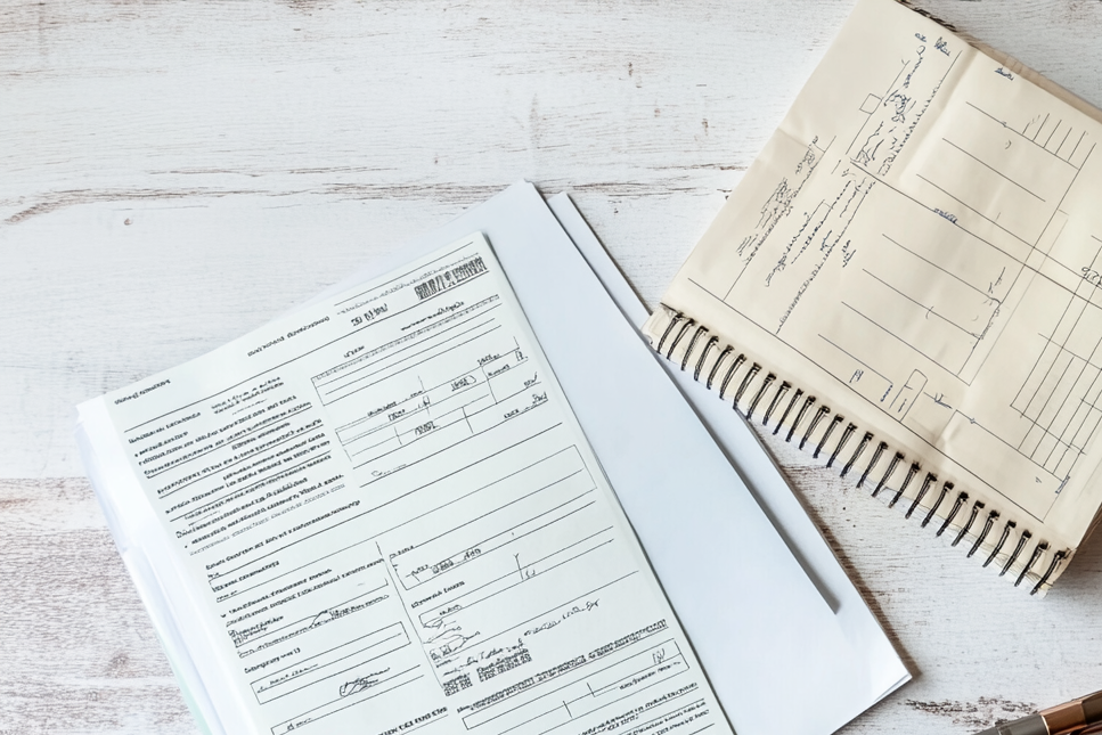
Prompt: What is the longest dimension of the white paper sheet near (694, 501) (mm)? Roughly is fine.
Response: 247

Prompt: Need depth of the white paper sheet near (694, 501) from the camera. [mm] Roughly is fine.
Response: 485

